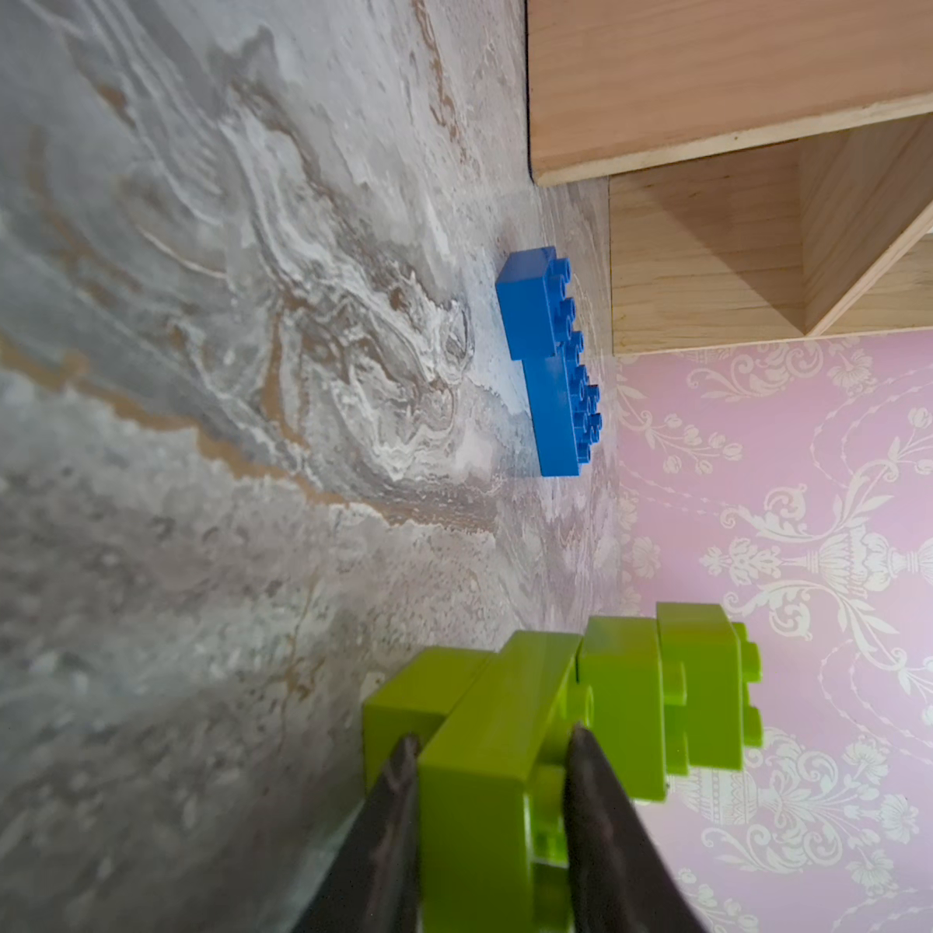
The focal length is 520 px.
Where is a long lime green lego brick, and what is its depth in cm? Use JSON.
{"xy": [494, 850], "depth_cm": 7.9}
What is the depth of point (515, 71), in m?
0.237
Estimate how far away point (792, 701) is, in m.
0.646
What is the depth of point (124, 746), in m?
0.061
